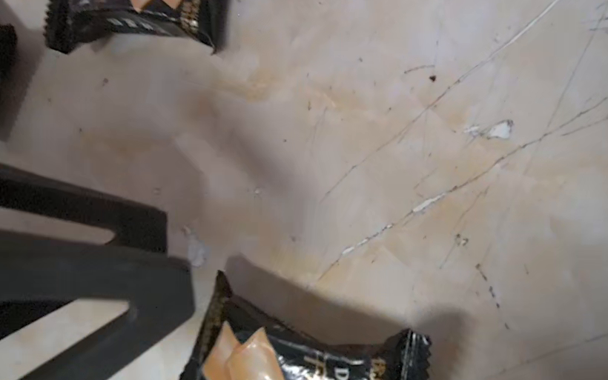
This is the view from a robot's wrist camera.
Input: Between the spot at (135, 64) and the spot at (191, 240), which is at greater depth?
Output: the spot at (135, 64)
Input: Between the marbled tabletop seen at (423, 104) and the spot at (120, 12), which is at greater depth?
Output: the spot at (120, 12)
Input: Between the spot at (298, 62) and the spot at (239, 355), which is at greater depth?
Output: the spot at (298, 62)
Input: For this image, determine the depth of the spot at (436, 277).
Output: 0.15 metres
